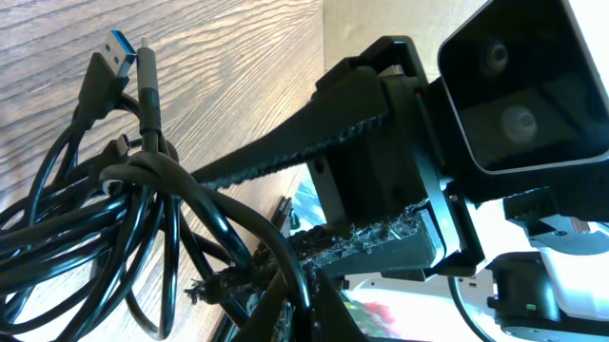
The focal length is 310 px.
Operator: Pick the nearer of the point at (453,184) and the point at (294,280).
Robot: The point at (294,280)
Operator: Pick the nearer of the point at (117,312) and the point at (199,38).
Robot: The point at (117,312)
Operator: Pick the nearer of the point at (203,33) and the point at (136,327).
Robot: The point at (136,327)
Operator: How far is the point at (487,48) from where the picture was taken? Round it.
Robot: 8 cm
Operator: what is distance between the point at (117,312) and the point at (203,33)
Round it.
Robot: 27 cm
Operator: How far do you reckon the point at (294,280) is from the point at (487,48)? Round it.
Robot: 8 cm
